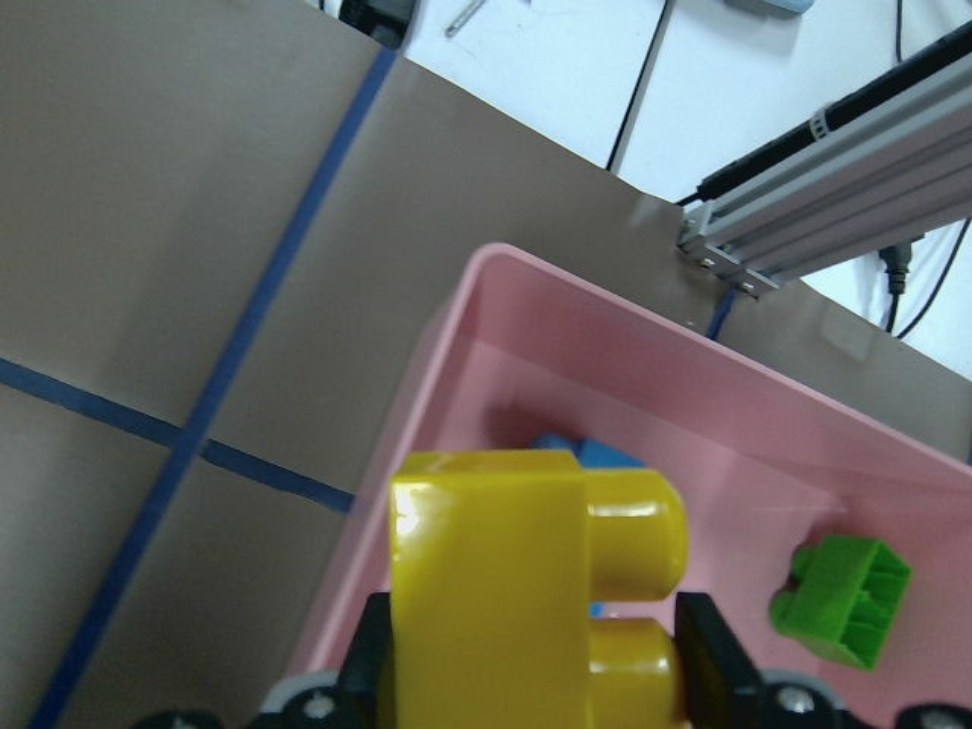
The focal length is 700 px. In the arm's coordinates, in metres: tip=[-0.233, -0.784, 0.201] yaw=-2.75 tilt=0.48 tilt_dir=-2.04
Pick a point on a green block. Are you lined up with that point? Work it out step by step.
Green block: pixel (852, 580)
Going straight down, the gripper lands at: (544, 619)
Offset right in the image ≈ 0.254 m
Offset up in the image ≈ -0.019 m (measured in the arm's xy plane; from this camera angle, the point appears above the landing spot)
Image right, in the arm's axes = (cos(yaw), sin(yaw)) = (cos(-2.75), sin(-2.75)) = (-0.924, -0.382)
Image up, in the arm's axes = (-sin(yaw), cos(yaw)) = (0.382, -0.924)
Move = offset right × image right + offset up × image up = 0.254 × (-0.924, -0.382) + (-0.019) × (0.382, -0.924) = (-0.242, -0.079) m
New position = tip + move = (-0.233, -0.784) + (-0.242, -0.079) = (-0.475, -0.863) m
Distance to move = √((-0.242)² + (-0.079)²) = 0.255 m
Lined up (within 0.02 m)? 0.255 ≥ 0.02, so no
